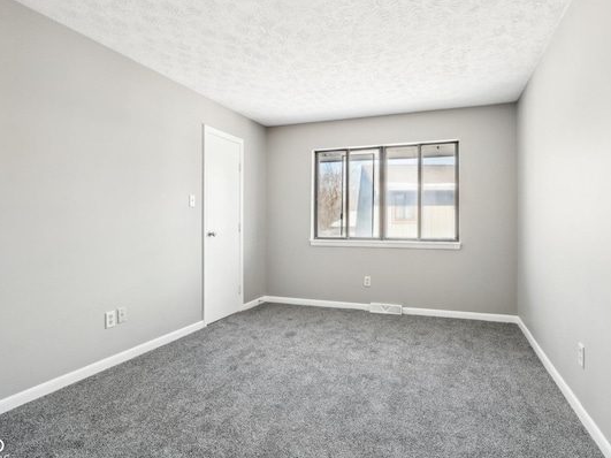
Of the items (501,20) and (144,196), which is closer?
(501,20)

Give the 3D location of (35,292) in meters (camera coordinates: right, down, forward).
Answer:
(-1.73, 0.41, 2.36)

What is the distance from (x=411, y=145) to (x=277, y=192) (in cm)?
190

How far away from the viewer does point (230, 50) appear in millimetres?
2751

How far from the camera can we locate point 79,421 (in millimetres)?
2064

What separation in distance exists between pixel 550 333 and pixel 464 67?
2257mm

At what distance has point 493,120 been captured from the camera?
12.7 ft

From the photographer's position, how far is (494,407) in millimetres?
2085

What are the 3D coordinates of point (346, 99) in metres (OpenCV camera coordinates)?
(0.46, -1.41, 3.78)

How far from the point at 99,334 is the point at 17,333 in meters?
0.55

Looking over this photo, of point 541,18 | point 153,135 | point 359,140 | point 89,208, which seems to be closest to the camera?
point 541,18

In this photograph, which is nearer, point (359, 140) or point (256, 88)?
point (256, 88)

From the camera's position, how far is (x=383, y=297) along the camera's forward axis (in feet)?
14.4

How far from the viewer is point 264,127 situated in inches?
194

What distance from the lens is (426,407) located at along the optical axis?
211 cm

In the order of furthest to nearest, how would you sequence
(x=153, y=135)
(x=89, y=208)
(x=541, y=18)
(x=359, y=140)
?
(x=359, y=140) → (x=153, y=135) → (x=89, y=208) → (x=541, y=18)

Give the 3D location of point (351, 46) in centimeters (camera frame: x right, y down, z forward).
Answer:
(35, -139, 264)

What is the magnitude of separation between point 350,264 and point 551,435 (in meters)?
2.91

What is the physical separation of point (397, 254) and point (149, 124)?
3.05 m

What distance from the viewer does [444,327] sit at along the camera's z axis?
145 inches

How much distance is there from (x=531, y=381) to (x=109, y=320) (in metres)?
3.16

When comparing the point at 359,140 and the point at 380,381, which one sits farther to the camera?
the point at 359,140

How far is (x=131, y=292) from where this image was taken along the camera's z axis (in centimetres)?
302
